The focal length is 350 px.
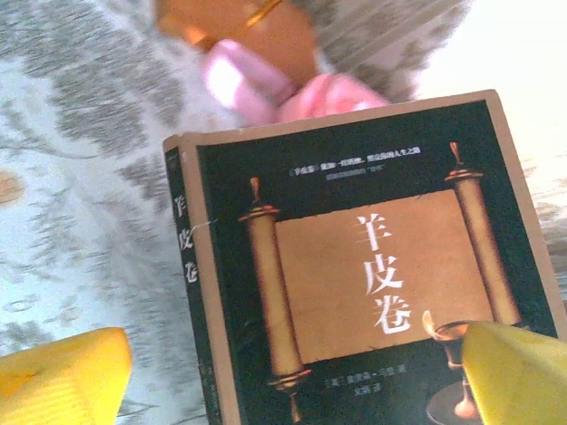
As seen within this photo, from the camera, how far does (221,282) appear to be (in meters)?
0.143

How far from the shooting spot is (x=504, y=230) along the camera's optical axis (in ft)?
0.496

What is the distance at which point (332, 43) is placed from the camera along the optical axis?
50.4 cm

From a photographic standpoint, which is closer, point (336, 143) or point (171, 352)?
point (336, 143)

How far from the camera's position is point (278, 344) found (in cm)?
14.0

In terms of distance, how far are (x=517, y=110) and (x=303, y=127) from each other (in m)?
0.521

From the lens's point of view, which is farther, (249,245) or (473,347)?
(249,245)

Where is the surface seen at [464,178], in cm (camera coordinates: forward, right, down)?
(15.5, 8.1, -1.5)

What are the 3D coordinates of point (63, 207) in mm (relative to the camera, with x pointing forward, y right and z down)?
(198, -123, -3)

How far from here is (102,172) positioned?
8.64 inches

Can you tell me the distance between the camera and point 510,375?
0.244ft

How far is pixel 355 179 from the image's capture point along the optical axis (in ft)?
0.505

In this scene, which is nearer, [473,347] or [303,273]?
[473,347]

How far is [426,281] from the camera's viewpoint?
14.6 cm

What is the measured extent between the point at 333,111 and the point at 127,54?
17.8 cm

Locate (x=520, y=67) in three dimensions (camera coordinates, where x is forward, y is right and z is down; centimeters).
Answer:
(47.8, 32.7, -20.1)

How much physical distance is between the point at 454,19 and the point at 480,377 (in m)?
0.495

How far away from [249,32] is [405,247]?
0.955ft

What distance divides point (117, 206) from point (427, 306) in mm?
186

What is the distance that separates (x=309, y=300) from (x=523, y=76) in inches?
20.65

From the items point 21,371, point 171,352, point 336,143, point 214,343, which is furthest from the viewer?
point 171,352

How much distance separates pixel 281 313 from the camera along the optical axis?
0.467 feet

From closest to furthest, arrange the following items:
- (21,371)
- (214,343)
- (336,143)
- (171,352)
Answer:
(21,371)
(214,343)
(336,143)
(171,352)
